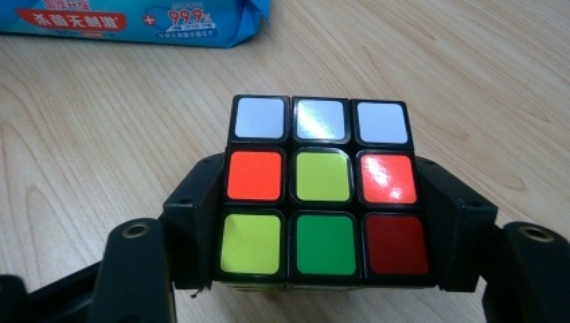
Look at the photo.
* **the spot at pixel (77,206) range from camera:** 14.5 cm.
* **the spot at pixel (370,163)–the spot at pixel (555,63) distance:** 25.4 cm.
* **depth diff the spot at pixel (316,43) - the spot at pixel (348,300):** 8.3 cm.
